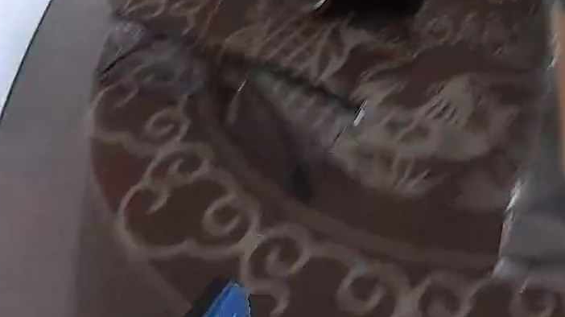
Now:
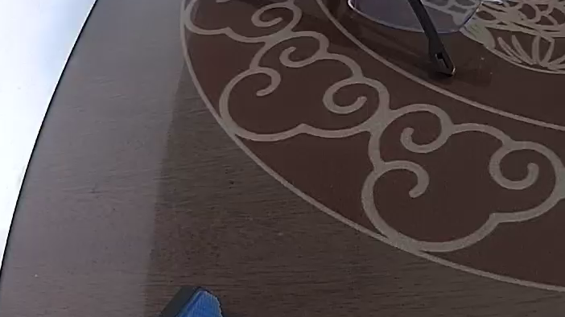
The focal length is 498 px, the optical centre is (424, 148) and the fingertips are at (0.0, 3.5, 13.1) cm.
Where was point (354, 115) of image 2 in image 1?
[228, 236]
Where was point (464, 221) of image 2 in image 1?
out of view
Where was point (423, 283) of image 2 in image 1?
out of view
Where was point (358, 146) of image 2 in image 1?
[231, 266]
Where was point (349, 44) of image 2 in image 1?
[229, 160]
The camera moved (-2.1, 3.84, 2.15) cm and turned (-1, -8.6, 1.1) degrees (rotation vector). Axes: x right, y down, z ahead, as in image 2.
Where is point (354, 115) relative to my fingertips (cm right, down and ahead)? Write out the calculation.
Match in image 1: (228, 236)
Lens distortion: large, but it has little effect on this depth
Corrected for the turn = (228, 236) rotated by (1, 8.6, -1.1) degrees = (312, 226)
Disparity in y = 226 - 115 = 111 px
Pixels from centre = 226 - 148 = 78 px
Depth = (focal length * move down - pixels from centre * move ahead) / disparity = (498 * 3.84 - 78 * 2.15) / 111 = (1912.32 - 167.7) / 111 = 1744.62 / 111 = 15.7 cm
Right of the camera = (x - centre x) * depth / focal length = (354 - 424) * 15.7 / 498 = -2.2 cm
Down from the camera = (y - centre y) * depth / focal length = (115 - 148) * 15.7 / 498 = -1.0 cm
From the fingertips = (right, down, depth) - fingertips = (-2.2, -1.0, 15.7) - (0.0, 3.5, 13.1) = (-2.2, -4.5, 2.6) cm
Between the fingers? no
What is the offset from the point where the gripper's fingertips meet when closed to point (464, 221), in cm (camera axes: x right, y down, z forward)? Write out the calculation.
Match in image 1: out of view, so can't triangulate
Estimated depth ~ 12.8 cm
Right of the camera = (x - centre x) * depth / focal length = (464 - 424) * 12.8 / 498 = 1.0 cm
Down from the camera = (y - centre y) * depth / focal length = (221 - 148) * 12.8 / 498 = 1.9 cm
From the fingertips = (right, down, depth) - fingertips = (1.0, 1.9, 12.8) - (0.0, 3.5, 13.1) = (1.0, -1.6, -0.3) cm
Between the fingers? maybe
